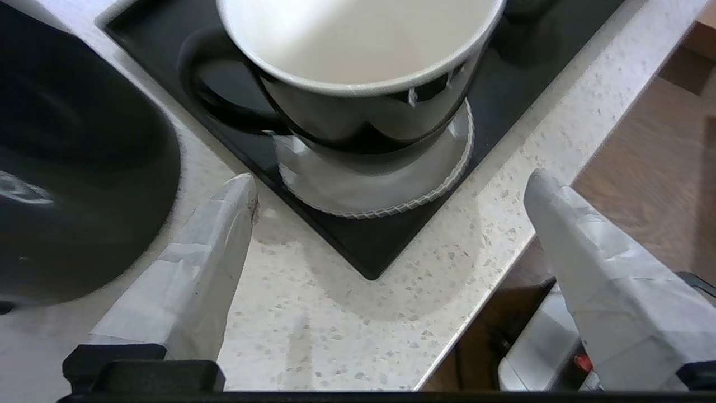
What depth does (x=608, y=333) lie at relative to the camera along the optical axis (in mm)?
85

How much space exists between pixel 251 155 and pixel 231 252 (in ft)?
0.385

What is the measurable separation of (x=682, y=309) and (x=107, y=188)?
0.656 ft

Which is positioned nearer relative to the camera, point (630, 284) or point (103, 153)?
point (630, 284)

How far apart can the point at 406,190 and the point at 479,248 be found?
4.8cm

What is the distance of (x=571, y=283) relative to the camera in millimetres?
100

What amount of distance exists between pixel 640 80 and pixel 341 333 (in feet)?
0.733

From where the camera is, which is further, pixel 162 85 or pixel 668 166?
pixel 668 166

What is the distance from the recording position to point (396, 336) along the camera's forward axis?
179 mm

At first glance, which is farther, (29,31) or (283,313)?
(283,313)

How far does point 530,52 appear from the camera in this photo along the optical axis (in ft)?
0.716

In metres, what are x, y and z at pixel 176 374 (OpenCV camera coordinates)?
(-0.034, 0.030, 0.066)

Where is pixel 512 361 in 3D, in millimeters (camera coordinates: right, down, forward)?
(299, 302, 708)

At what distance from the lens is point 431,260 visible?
0.614 feet

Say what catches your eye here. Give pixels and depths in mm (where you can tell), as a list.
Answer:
- cup (358, 56)
- kettle (73, 168): 145 mm

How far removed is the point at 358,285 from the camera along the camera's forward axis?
188 millimetres

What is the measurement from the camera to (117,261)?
185 millimetres

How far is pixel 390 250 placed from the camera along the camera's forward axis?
0.604 feet
